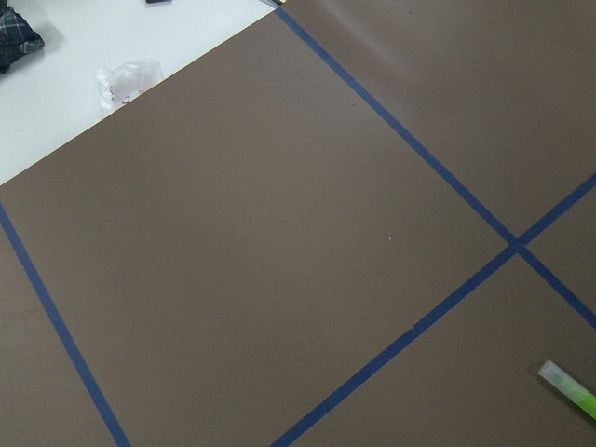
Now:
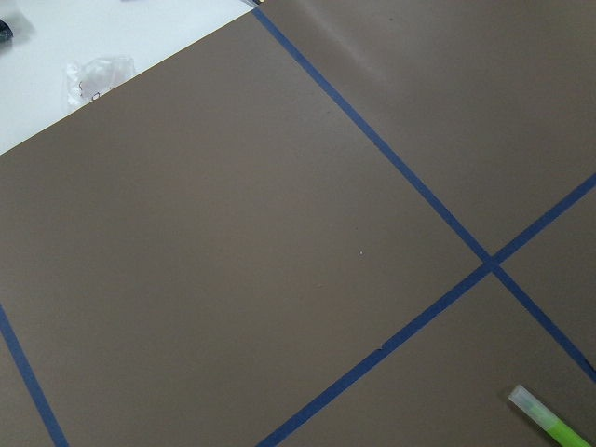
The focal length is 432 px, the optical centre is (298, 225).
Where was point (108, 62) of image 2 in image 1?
[136, 67]
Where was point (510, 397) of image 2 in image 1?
[540, 372]
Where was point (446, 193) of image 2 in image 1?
[470, 179]
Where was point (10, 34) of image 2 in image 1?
[42, 44]
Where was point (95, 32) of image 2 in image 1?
[122, 38]
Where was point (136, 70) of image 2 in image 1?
[163, 73]
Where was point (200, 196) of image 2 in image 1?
[233, 190]
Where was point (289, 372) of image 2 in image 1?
[325, 353]
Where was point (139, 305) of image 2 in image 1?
[180, 294]
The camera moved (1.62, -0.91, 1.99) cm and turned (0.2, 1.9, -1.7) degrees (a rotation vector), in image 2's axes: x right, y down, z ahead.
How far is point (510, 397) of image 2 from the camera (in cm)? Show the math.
In image 1: (540, 372)
Lens distortion: small
Corrected for the turn = (540, 372) rotated by (-0.2, -1.9, 1.7) degrees = (517, 378)
Parallax in y = 378 - 397 = -19 px
Pixels from centre = 378 - 225 = 153 px
Depth = (focal length * move down - pixels from centre * move ahead) / parallax = (432 * (-0.91) - 153 * 1.99) / (-19) = (-393.12 - 304.47) / (-19) = -697.59 / (-19) = 36.7 cm
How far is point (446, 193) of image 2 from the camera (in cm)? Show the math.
In image 1: (470, 179)
Lens distortion: small
Corrected for the turn = (470, 179) rotated by (-0.2, -1.9, 1.7) degrees = (455, 186)
Parallax in x = 455 - 446 = 9 px, too small to triangulate
Estimated depth: about 44.0 cm
